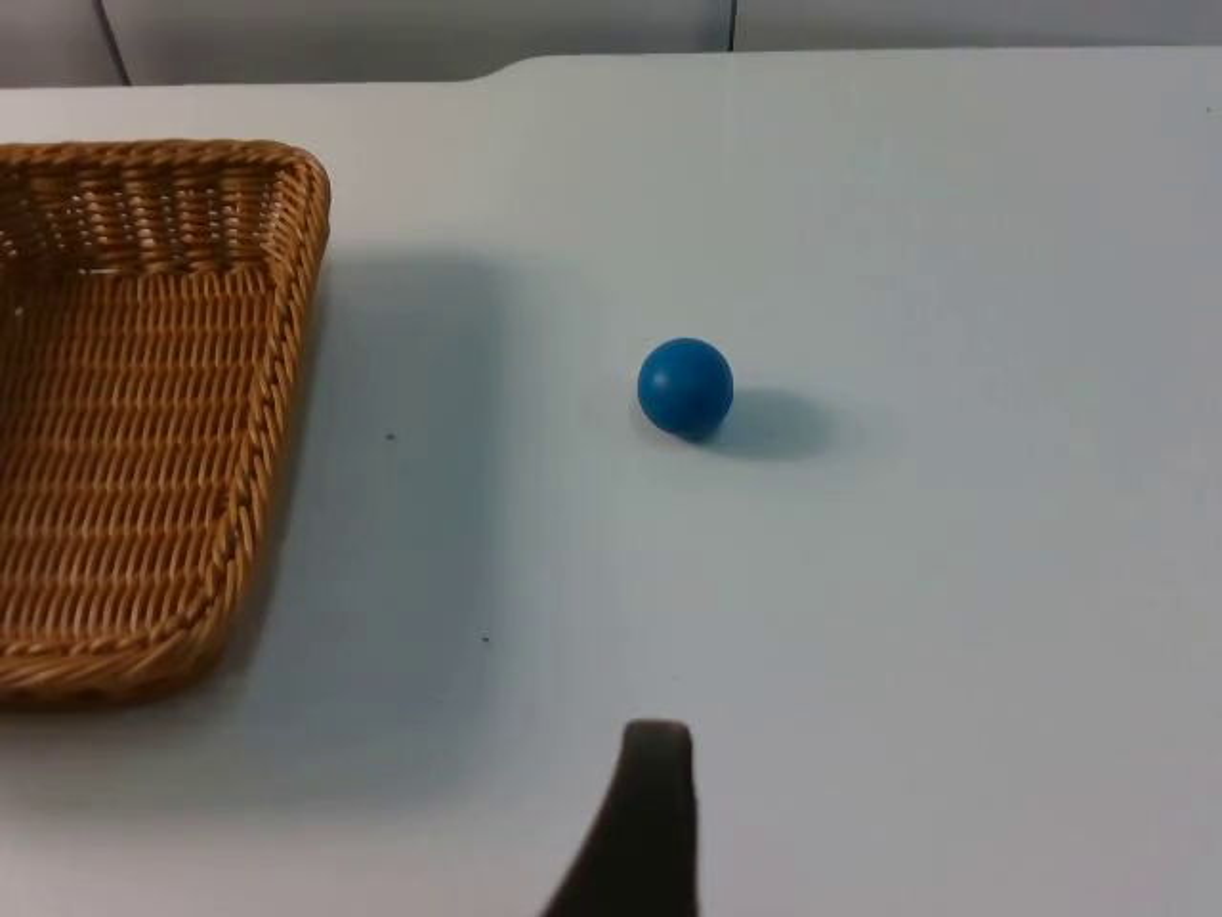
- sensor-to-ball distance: 497 mm
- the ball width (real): 43 mm
